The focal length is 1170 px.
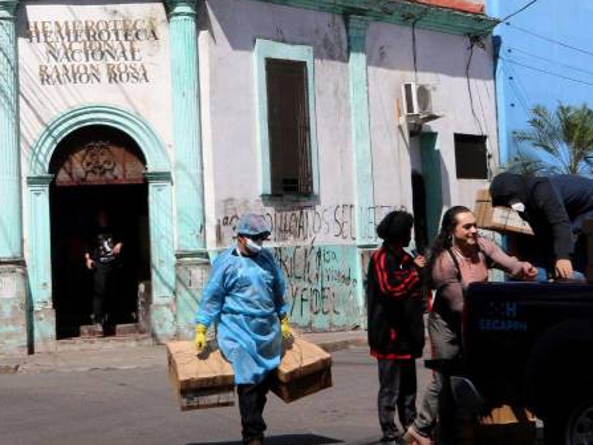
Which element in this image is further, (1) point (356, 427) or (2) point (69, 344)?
(2) point (69, 344)

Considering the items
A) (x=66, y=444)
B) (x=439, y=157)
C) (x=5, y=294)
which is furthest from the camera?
(x=439, y=157)

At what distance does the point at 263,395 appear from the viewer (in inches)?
332

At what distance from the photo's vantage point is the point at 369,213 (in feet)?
65.9

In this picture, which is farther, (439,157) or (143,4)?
(439,157)

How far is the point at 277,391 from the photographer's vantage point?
8435 mm

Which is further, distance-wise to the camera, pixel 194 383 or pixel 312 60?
pixel 312 60

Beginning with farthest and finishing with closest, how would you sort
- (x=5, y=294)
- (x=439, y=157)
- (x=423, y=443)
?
1. (x=439, y=157)
2. (x=5, y=294)
3. (x=423, y=443)

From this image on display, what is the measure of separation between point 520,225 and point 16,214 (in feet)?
33.7

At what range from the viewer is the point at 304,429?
10.0m

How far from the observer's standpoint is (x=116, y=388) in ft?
43.2

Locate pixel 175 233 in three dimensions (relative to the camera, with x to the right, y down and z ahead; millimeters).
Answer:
(-1825, 161, 17770)

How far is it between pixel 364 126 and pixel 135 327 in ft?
17.1

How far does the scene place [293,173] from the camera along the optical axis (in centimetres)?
1904

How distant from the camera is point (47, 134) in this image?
17499mm

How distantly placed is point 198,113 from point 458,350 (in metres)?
10.5

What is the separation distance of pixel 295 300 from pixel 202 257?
2.01 meters

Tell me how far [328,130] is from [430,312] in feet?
38.3

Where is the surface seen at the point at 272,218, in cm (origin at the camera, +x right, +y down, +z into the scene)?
(-38, -6, 1868)

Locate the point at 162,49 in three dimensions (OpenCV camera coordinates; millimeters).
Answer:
(-2030, -2613, 17815)

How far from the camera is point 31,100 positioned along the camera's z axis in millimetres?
17473

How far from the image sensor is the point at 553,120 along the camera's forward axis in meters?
24.1

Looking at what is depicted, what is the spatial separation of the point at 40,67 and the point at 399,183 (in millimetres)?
6740
